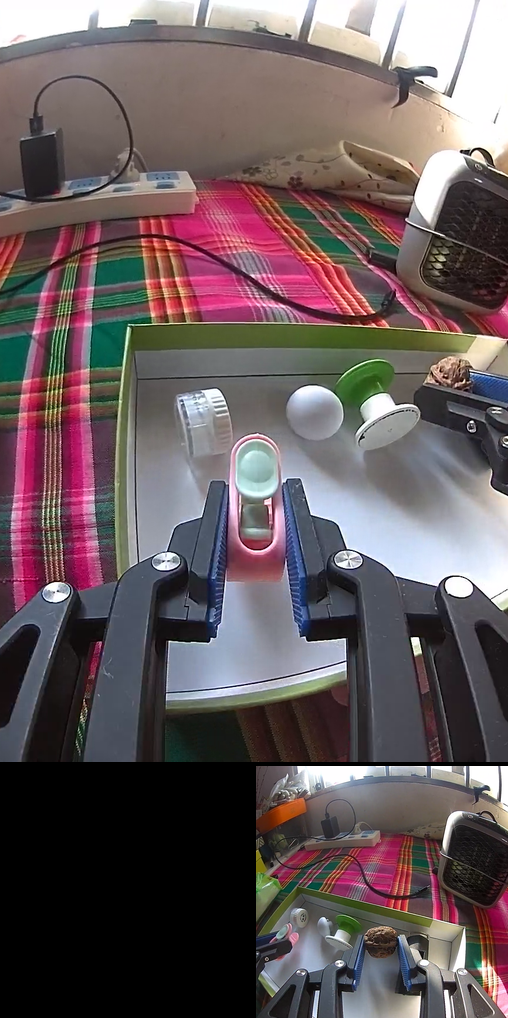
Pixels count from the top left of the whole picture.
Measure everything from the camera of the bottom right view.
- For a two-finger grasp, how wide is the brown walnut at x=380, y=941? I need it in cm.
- ~2.9 cm
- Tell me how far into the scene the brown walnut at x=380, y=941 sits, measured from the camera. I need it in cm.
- ~10.5 cm
